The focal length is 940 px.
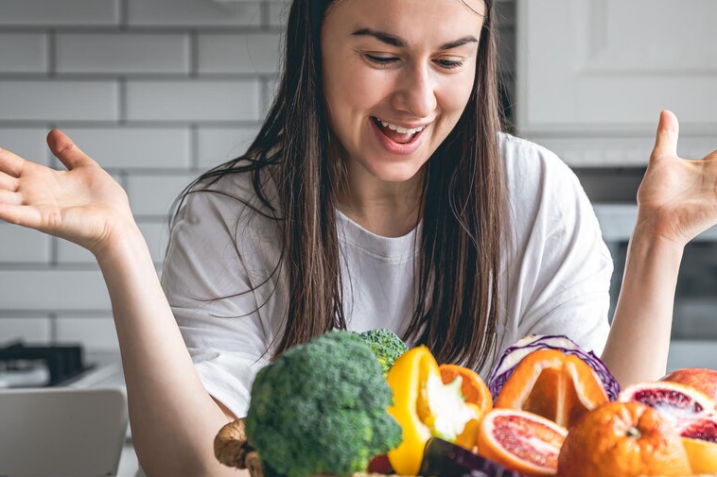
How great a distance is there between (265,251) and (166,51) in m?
1.23

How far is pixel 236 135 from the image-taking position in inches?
89.1

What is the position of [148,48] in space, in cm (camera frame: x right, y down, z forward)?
(-50, -45, 226)

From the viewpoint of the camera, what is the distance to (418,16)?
1000 millimetres

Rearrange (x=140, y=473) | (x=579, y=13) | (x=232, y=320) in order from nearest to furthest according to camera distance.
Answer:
(x=232, y=320) < (x=140, y=473) < (x=579, y=13)

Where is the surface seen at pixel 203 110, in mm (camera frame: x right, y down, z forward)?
(-369, -305, 2264)

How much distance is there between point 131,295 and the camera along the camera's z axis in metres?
0.84

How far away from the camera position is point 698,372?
25.8 inches

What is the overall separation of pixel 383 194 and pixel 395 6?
32 centimetres

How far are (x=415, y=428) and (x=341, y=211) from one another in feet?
2.33

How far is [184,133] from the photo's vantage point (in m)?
2.26

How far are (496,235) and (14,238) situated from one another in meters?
1.48

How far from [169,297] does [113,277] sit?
31 cm

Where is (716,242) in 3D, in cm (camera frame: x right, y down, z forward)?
(77, 1, 200)

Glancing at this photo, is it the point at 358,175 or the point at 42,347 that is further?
the point at 42,347

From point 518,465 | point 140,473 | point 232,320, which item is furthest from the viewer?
point 140,473

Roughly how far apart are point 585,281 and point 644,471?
0.66 meters

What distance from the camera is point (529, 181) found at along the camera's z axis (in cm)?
124

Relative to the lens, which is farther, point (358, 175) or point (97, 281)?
point (97, 281)

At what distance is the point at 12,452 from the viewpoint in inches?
46.8

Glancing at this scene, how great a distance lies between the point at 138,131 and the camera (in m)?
2.27

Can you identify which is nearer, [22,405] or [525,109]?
[22,405]

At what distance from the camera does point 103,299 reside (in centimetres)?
225
